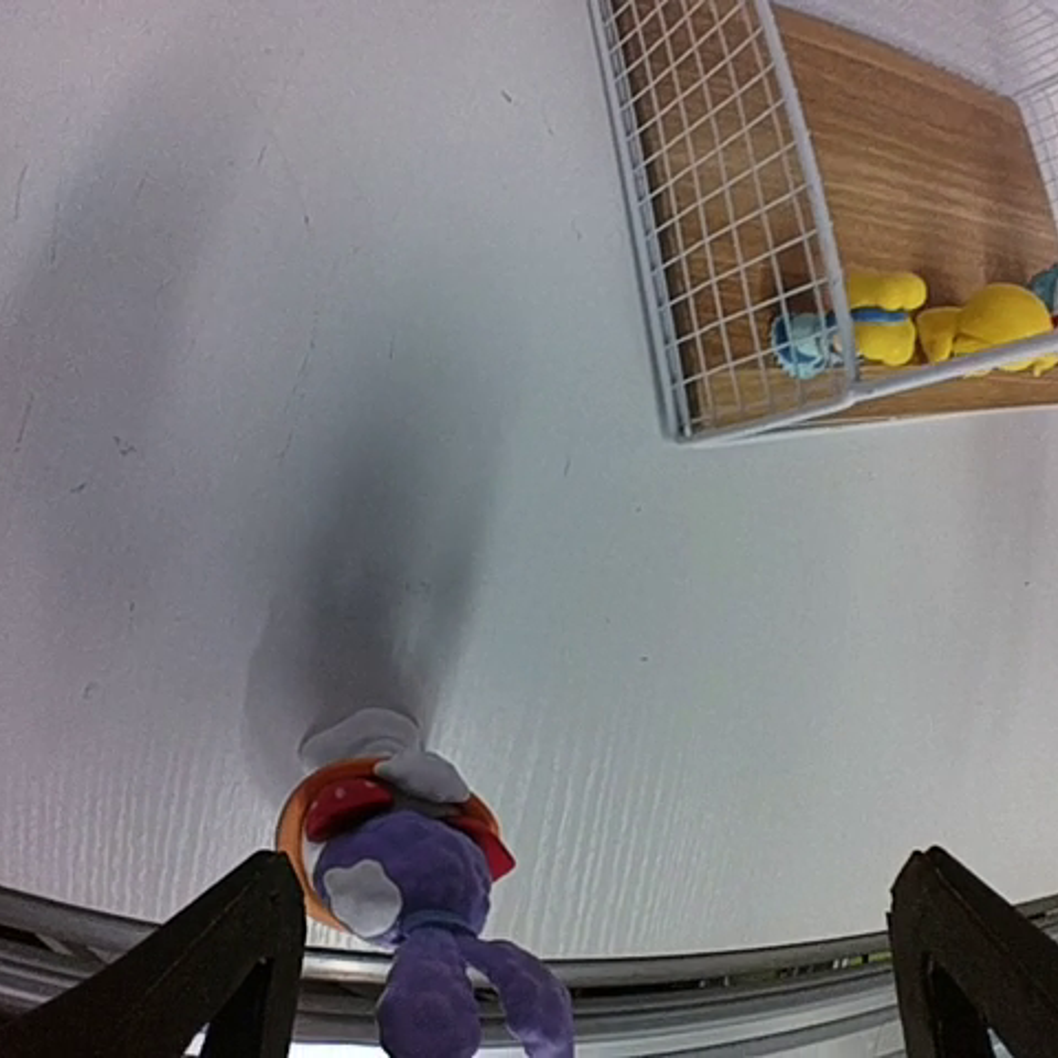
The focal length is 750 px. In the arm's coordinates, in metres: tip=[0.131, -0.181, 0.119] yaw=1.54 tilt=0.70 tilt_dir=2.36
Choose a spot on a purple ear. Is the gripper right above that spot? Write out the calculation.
Purple ear: at (536, 1001)
Where the gripper would land: (433, 771)
Offset right in the picture ≈ 0.000 m
Offset up in the picture ≈ -0.030 m
Picture right, in the arm's axes = (cos(yaw), sin(yaw)) = (cos(1.54), sin(1.54)) = (0.031, 1.000)
Picture up, in the arm's axes = (-sin(yaw), cos(yaw)) = (-1.000, 0.031)
Move = offset right × picture right + offset up × picture up = 0.000 × (0.031, 1.000) + (-0.030) × (-1.000, 0.031) = (0.030, -0.001) m
Target = tip + move = (0.131, -0.181) + (0.030, -0.001) = (0.161, -0.182) m
Length of the move = √(0.030² + (-0.001)²) = 0.030 m
Lined up (within 0.02 m)? 0.030 ≥ 0.02, so no
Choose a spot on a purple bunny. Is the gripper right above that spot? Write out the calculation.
Purple bunny: at (404, 880)
Where the gripper would land: (433, 771)
Offset right in the picture ≈ -0.014 m
Offset up in the picture ≈ -0.014 m
Picture right, in the arm's axes = (cos(yaw), sin(yaw)) = (cos(1.54), sin(1.54)) = (0.031, 1.000)
Picture up, in the arm's axes = (-sin(yaw), cos(yaw)) = (-1.000, 0.031)
Move = offset right × picture right + offset up × picture up = -0.014 × (0.031, 1.000) + (-0.014) × (-1.000, 0.031) = (0.014, -0.014) m
Target = tip + move = (0.131, -0.181) + (0.014, -0.014) = (0.145, -0.195) m
Length of the move = √(0.014² + (-0.014)²) = 0.01980 m
Lined up (within 0.02 m)? 0.01980 < 0.02, so yes
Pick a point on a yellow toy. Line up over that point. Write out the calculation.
Yellow toy: at (882, 298)
Where the gripper would land: (433, 771)
Offset right in the picture ≈ 0.129 m
Offset up in the picture ≈ 0.125 m
Picture right, in the arm's axes = (cos(yaw), sin(yaw)) = (cos(1.54), sin(1.54)) = (0.031, 1.000)
Picture up, in the arm's axes = (-sin(yaw), cos(yaw)) = (-1.000, 0.031)
Move = offset right × picture right + offset up × picture up = 0.129 × (0.031, 1.000) + 0.125 × (-1.000, 0.031) = (-0.121, 0.133) m
Target = tip + move = (0.131, -0.181) + (-0.121, 0.133) = (0.010, -0.048) m
Length of the move = √((-0.121)² + 0.133²) = 0.180 m
Lined up before the move (within 0.02 m)? 0.180 ≥ 0.02, so no
